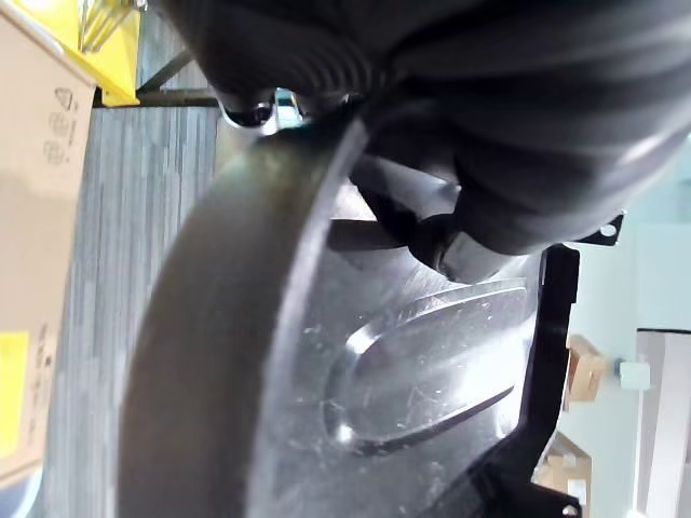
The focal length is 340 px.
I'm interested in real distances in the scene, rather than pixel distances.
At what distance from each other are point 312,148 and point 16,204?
40.3 cm

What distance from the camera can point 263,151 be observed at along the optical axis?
0.248ft

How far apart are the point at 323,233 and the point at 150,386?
0.155 feet

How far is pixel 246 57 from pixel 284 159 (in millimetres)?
28

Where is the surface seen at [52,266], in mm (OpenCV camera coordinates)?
(-322, -14, 358)

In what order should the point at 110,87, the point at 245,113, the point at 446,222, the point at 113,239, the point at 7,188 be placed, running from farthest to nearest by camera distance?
the point at 113,239
the point at 110,87
the point at 7,188
the point at 245,113
the point at 446,222

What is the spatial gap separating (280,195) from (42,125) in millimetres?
434

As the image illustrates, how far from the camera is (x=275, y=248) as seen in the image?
0.06 metres

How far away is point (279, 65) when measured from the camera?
0.08 metres

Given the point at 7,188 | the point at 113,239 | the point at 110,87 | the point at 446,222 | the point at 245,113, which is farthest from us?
the point at 113,239

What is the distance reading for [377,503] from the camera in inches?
6.53

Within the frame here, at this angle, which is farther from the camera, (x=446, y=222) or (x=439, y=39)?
(x=446, y=222)

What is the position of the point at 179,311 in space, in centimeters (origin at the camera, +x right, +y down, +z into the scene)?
(-3.7, 0.7, 7.1)

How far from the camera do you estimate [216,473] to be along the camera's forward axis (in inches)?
2.29

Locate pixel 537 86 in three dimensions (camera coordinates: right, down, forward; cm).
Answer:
(3.0, -3.2, 5.5)

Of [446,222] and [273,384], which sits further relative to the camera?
[446,222]

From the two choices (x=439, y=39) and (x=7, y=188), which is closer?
(x=439, y=39)

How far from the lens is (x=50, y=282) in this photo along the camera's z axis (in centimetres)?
35.6

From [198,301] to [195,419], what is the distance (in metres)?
0.02

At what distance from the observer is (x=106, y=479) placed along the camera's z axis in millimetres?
1097

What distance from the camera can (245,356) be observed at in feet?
0.20

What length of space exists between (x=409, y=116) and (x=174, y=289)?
6.4cm

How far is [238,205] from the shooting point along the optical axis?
72mm
